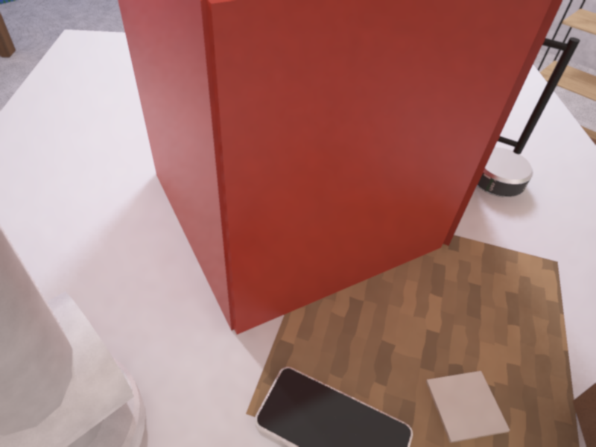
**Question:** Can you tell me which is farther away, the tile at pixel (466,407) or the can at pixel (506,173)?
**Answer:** the can

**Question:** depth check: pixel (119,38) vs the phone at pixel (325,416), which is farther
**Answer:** pixel (119,38)

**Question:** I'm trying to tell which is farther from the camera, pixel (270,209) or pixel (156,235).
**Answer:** pixel (156,235)

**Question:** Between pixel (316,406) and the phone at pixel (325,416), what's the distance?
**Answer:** 12 mm

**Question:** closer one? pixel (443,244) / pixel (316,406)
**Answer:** pixel (316,406)

